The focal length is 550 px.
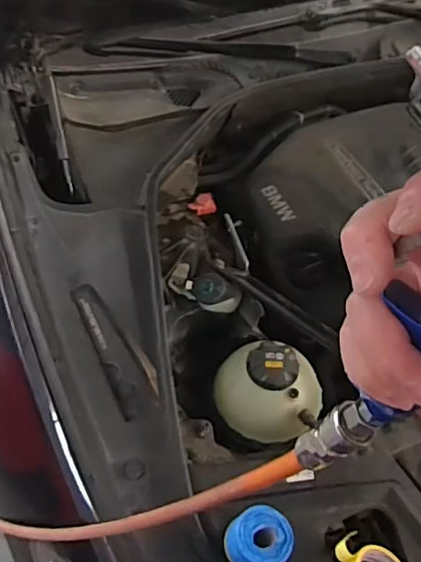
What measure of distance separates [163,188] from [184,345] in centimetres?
31.1

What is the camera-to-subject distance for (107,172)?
1067 mm

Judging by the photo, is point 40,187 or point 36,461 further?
point 40,187

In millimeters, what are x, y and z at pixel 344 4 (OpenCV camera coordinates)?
(338, -697, 1365)

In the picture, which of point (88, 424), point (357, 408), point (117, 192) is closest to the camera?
point (357, 408)

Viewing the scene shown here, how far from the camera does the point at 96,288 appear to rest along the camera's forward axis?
0.92 metres

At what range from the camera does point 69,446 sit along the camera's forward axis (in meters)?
0.77

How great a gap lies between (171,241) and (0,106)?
0.52m

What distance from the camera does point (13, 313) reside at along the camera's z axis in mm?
874

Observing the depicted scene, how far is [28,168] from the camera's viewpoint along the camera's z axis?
108.0 cm

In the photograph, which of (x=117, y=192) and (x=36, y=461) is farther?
(x=117, y=192)

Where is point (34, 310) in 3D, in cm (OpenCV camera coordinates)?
(-28.1, 4.6, 88.5)

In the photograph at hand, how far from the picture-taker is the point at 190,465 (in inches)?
30.92

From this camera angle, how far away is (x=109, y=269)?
0.94 m

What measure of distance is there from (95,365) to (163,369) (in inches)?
4.18

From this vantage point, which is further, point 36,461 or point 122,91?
point 122,91

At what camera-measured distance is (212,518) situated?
747mm

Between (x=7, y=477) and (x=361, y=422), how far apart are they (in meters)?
0.73

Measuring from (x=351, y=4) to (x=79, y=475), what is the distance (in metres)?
1.23

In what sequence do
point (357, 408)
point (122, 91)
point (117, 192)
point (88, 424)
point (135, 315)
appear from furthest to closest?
point (122, 91), point (117, 192), point (135, 315), point (88, 424), point (357, 408)

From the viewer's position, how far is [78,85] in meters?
1.19

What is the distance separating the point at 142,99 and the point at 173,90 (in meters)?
0.07

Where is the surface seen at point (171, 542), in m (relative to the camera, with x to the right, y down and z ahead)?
(-0.052, 0.347, 0.739)
